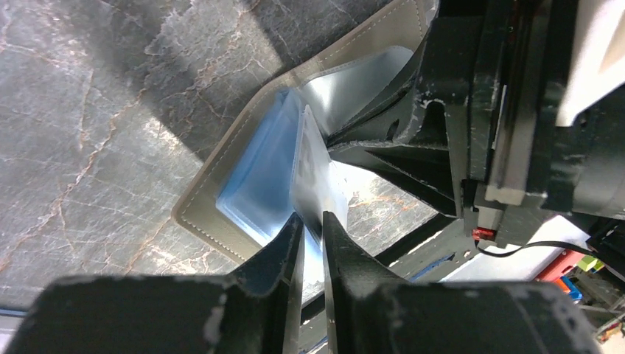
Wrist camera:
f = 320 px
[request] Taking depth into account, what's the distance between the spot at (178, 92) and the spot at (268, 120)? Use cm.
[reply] ~4.1 centimetres
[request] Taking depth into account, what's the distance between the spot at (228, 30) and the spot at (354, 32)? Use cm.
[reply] ~5.7 centimetres
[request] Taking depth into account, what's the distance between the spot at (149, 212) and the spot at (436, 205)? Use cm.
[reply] ~14.7 centimetres
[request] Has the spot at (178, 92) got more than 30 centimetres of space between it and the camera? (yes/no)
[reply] no
